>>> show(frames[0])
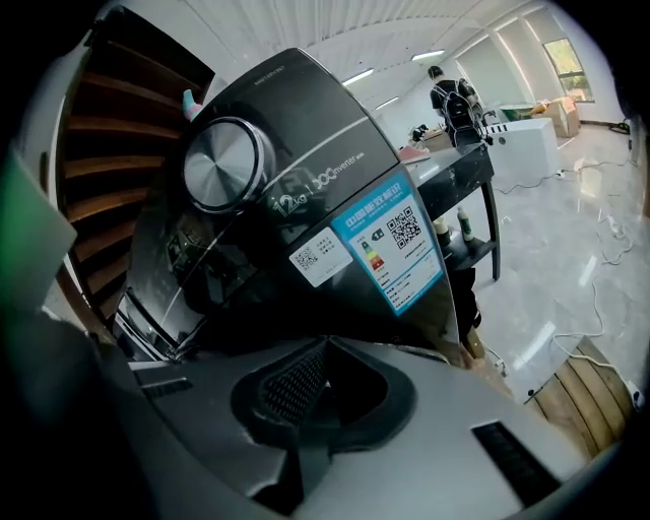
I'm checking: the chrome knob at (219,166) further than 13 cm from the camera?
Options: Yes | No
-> No
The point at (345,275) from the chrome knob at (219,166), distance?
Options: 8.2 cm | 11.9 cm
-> 11.9 cm
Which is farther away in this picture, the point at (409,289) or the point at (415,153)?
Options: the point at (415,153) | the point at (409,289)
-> the point at (415,153)
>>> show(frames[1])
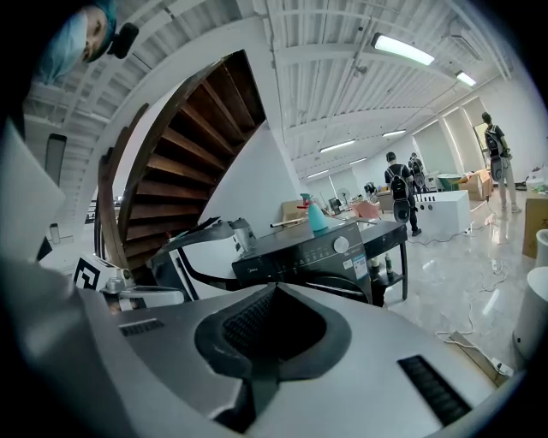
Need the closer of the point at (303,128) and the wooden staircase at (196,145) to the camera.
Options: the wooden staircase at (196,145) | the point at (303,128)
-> the wooden staircase at (196,145)
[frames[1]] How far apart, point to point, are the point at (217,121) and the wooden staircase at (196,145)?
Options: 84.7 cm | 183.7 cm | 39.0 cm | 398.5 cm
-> 39.0 cm
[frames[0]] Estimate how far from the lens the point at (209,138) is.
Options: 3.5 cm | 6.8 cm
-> 6.8 cm
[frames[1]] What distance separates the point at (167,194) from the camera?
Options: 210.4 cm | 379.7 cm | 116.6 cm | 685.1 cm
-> 116.6 cm
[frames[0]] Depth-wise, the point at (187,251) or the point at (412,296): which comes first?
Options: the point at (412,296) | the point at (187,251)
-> the point at (187,251)
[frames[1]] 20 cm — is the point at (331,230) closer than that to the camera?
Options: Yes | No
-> No
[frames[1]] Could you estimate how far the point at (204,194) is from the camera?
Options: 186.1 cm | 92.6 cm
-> 186.1 cm
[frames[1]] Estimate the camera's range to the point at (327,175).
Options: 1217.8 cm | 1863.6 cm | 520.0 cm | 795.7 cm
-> 520.0 cm
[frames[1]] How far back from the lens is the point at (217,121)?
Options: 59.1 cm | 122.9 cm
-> 122.9 cm
